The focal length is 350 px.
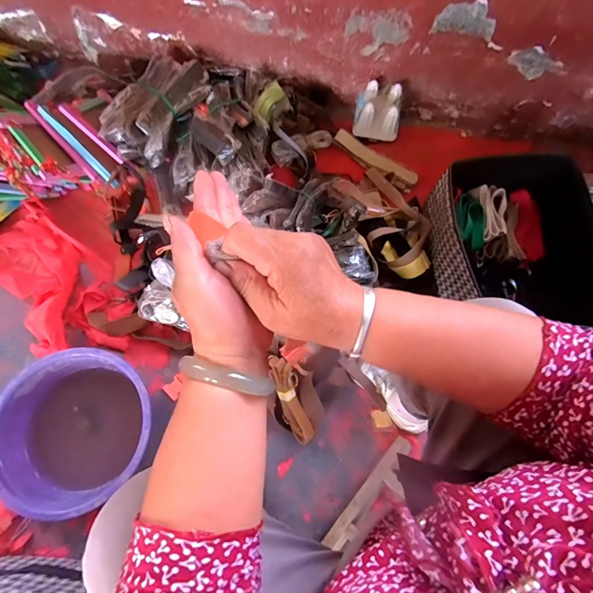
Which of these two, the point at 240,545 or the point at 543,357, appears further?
the point at 543,357

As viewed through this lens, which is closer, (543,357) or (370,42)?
(543,357)

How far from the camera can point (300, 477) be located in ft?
2.400

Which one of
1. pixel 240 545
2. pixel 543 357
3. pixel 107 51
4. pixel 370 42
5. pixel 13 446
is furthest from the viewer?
pixel 107 51

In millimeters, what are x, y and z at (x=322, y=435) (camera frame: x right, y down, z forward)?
(57, 303, 759)

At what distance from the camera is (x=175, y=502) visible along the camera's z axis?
0.223m

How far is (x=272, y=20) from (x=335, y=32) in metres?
0.156

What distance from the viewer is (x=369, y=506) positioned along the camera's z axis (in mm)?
692

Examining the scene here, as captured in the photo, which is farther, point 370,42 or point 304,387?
point 370,42

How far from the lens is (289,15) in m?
0.831

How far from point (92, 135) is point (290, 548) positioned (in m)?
0.901

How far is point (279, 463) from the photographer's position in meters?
0.736

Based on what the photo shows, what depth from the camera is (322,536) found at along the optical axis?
2.295ft

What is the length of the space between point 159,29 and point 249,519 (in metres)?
1.147

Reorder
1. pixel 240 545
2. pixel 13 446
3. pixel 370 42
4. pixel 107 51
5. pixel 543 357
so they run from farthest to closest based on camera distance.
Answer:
pixel 107 51 → pixel 370 42 → pixel 13 446 → pixel 543 357 → pixel 240 545

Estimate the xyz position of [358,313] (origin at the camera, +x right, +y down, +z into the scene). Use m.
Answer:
(0.046, 0.013, 0.259)

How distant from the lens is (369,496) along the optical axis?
0.700m

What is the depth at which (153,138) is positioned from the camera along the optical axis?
823mm

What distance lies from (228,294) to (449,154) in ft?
3.382

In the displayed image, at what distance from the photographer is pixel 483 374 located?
0.883 ft

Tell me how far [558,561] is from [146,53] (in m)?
1.297

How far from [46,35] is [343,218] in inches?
40.31

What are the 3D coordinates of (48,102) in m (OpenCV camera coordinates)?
(-0.583, -0.456, 0.818)
